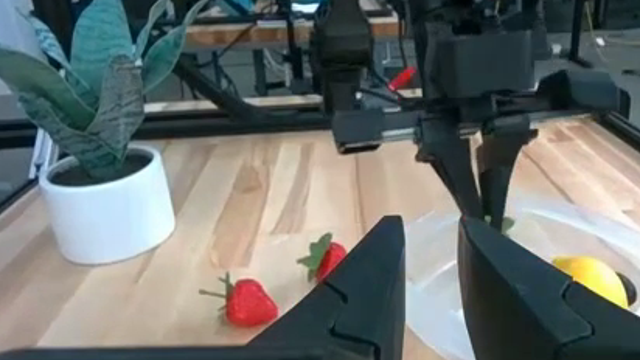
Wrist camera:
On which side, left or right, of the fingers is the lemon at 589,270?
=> right
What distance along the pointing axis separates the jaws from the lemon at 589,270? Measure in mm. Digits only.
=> 186
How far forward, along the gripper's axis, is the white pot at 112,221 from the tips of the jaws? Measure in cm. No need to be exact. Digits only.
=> 28
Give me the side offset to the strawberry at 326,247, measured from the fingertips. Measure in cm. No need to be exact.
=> left: 7
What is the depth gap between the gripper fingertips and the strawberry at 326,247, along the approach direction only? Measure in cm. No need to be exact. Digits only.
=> 26
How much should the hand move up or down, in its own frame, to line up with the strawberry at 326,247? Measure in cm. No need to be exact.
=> down: 16
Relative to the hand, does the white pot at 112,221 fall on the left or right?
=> left
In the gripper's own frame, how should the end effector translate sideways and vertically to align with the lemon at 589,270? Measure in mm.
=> right: 116, down: 133
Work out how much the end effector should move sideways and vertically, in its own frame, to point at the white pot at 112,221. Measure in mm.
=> left: 250, down: 147
